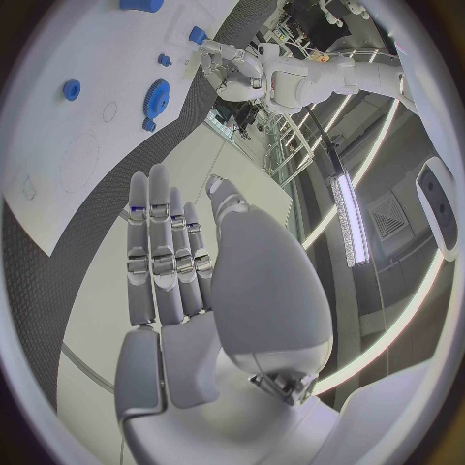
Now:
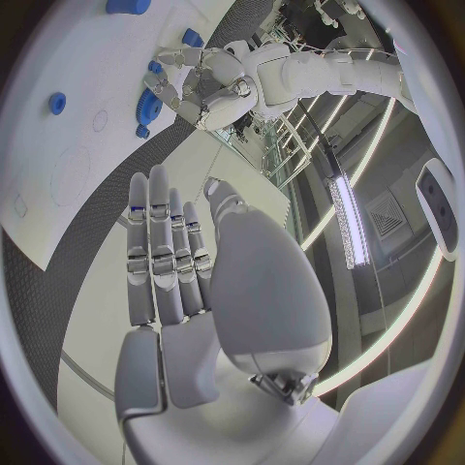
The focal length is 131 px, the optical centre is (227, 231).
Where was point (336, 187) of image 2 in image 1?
[338, 186]
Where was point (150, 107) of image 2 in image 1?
[157, 100]
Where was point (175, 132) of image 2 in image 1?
[180, 127]
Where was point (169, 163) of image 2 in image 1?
[172, 158]
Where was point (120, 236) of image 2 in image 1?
[123, 231]
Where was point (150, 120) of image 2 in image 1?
[157, 114]
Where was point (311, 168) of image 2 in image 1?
[313, 166]
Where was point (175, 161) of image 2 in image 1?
[178, 156]
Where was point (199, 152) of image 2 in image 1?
[202, 148]
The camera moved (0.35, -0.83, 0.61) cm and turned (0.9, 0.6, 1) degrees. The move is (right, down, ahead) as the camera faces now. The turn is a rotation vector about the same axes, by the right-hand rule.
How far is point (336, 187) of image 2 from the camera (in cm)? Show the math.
Match in image 1: (338, 186)
Lens distortion: too large to triangulate
Estimated depth ≈ 51.1 cm
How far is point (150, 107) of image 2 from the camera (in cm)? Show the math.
Match in image 1: (157, 100)
Lens distortion: too large to triangulate
Estimated depth ≈ 15.0 cm
